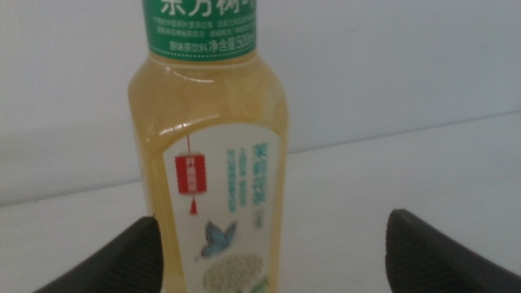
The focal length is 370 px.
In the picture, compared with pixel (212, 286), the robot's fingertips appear higher.
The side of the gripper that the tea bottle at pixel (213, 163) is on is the left.
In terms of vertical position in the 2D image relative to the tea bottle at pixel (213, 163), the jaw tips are further down.
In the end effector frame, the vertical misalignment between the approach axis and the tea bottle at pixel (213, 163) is 1.5 cm up.
